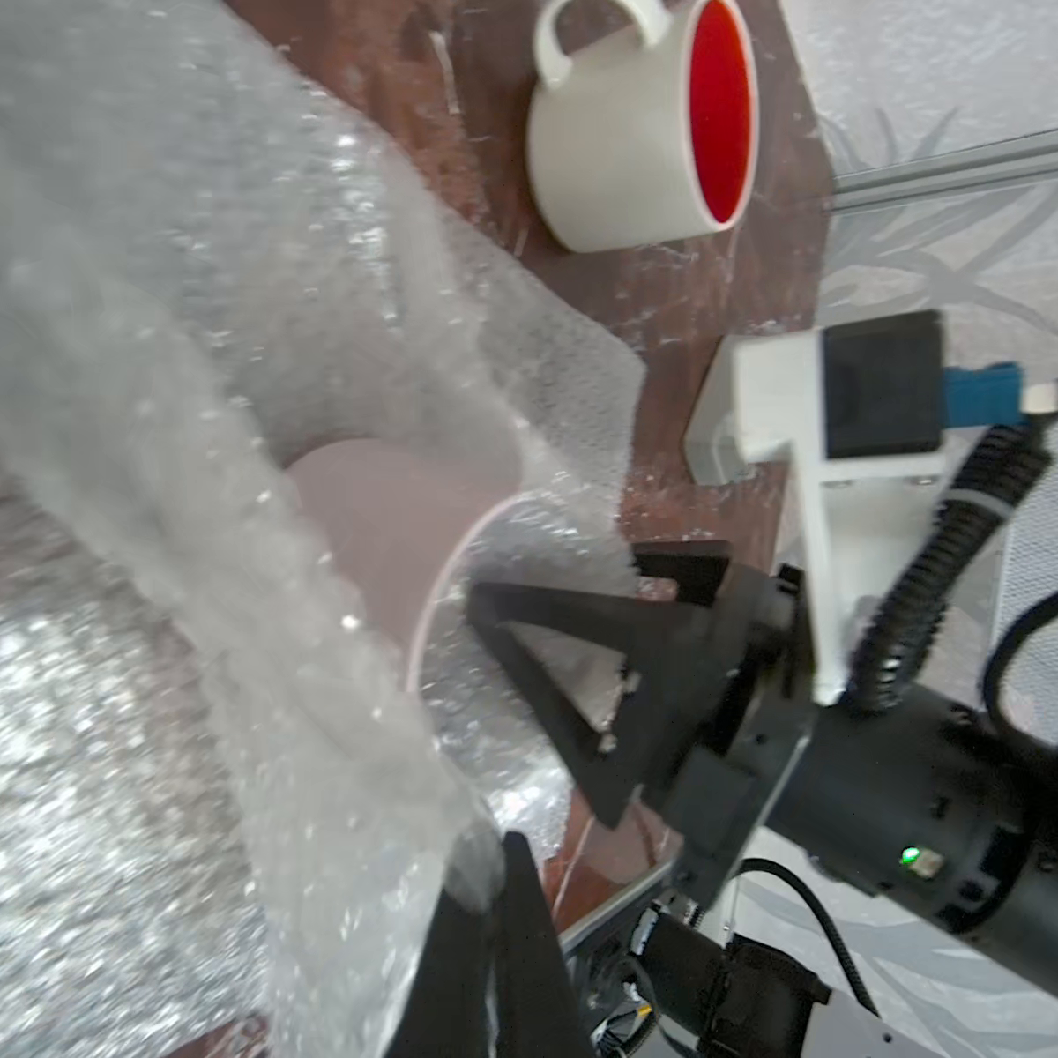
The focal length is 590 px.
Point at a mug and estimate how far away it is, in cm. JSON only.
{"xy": [644, 108], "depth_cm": 23.9}
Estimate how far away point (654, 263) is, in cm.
39.3
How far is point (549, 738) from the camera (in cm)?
18.6
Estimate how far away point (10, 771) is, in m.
0.159
